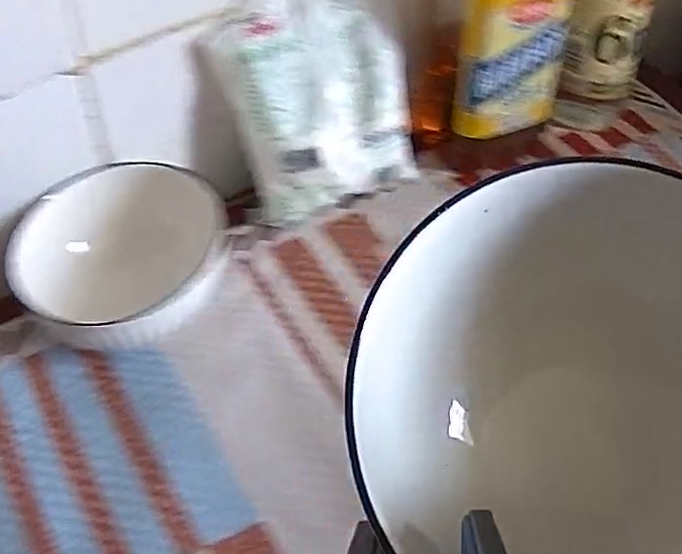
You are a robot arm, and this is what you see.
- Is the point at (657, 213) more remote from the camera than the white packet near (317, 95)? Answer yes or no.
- No.
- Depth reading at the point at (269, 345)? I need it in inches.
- Around 16.2in.
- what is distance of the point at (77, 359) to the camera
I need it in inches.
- Estimated at 16.0in.
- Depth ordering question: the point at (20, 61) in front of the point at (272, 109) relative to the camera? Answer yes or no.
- Yes.
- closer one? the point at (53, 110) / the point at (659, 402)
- The point at (659, 402).
